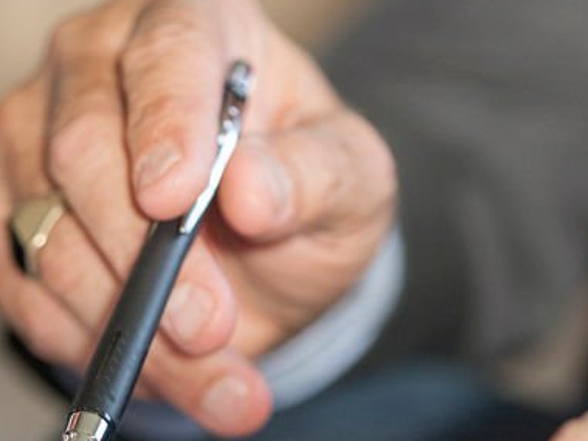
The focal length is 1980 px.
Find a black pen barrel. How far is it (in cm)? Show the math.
Position in the image: (134, 323)
Endpoints: (95, 412), (179, 221)
Size in the image = sqrt((179 - 95)^2 + (412 - 221)^2) = 209 px
Real size: about 5.1 cm
Distance from the camera = focal length * real size / size in the image = 1980 * 5.1 / 209 = 48.3 cm
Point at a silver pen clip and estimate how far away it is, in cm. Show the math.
Position in the image: (222, 140)
Endpoints: (193, 230), (247, 64)
Size in the image = sqrt((247 - 193)^2 + (230 - 64)^2) = 175 px
Real size: about 4.6 cm
Distance from the camera = focal length * real size / size in the image = 1980 * 4.6 / 175 = 52.0 cm
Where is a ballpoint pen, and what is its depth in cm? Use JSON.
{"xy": [141, 308], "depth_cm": 49.0}
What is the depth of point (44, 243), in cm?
54.5
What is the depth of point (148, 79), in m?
0.525
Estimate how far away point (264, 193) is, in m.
0.513
